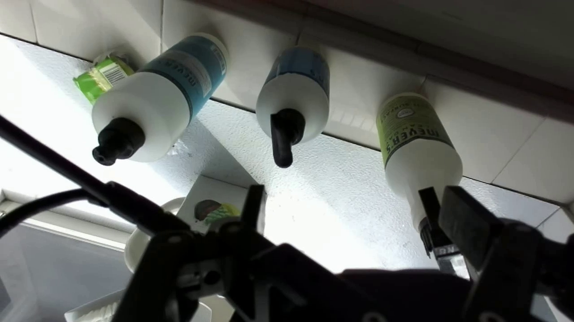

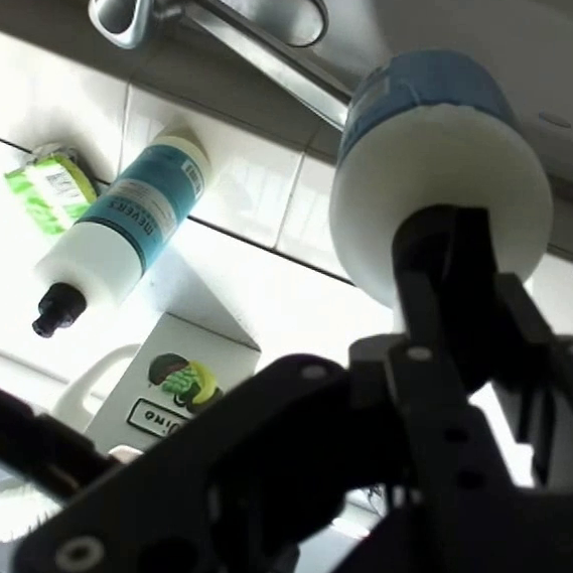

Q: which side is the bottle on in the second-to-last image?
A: left
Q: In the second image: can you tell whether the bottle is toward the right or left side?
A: left
